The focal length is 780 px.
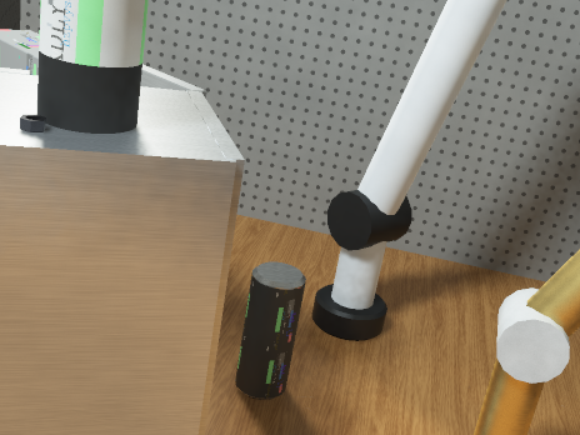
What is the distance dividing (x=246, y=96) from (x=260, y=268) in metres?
0.48

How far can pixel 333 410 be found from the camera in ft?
2.58

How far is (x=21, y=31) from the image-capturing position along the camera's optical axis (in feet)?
2.71

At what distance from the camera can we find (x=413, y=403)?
0.82 metres

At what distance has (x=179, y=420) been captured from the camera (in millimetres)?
522

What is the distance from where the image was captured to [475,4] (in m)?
0.74

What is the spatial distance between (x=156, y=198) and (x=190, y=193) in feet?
0.07

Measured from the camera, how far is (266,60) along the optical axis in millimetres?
1150

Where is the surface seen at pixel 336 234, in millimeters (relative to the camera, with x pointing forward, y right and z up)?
(901, 55, -20)

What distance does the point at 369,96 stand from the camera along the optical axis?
114.1cm

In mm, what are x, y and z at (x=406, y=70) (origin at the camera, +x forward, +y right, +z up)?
(1118, 169, 212)

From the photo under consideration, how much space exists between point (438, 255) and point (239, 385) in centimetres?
51.7

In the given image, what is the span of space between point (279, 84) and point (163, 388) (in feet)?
2.37

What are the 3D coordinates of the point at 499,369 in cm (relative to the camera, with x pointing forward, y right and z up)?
(60.7, 16.6, -12.0)

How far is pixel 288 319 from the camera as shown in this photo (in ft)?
2.46

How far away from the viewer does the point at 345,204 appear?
88.4 cm
